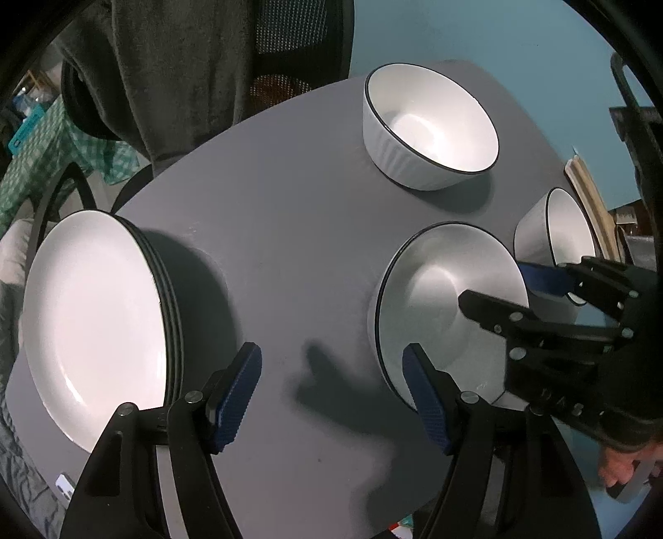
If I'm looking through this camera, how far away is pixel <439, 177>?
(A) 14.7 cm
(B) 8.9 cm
A
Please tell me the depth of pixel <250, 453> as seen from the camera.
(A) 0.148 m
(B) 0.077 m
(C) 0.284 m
A
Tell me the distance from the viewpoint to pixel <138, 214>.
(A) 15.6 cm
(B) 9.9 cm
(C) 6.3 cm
A
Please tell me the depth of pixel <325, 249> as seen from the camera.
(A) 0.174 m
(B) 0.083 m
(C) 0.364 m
A
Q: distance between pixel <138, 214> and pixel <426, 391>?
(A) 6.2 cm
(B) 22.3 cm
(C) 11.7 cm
B
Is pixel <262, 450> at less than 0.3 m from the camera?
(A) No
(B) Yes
B
